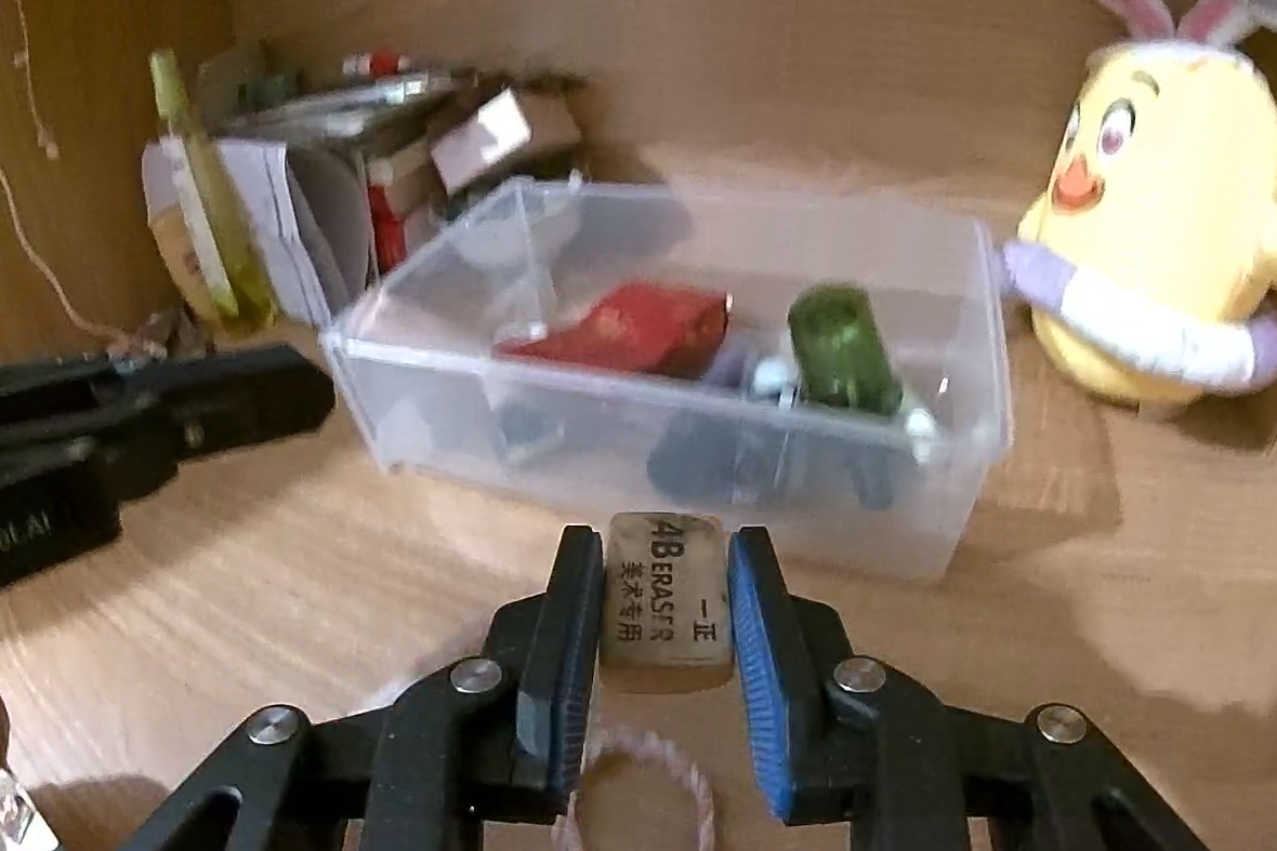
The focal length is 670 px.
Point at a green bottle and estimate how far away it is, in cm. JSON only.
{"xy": [846, 372], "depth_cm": 26.1}
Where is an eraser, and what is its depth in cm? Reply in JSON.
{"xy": [667, 586], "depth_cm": 11.6}
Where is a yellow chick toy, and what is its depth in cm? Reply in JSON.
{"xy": [1154, 244], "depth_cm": 21.0}
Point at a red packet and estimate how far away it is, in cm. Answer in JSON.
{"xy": [648, 328], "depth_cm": 30.9}
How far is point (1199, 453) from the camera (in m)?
0.245
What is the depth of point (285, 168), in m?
0.333
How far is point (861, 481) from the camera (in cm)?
20.1
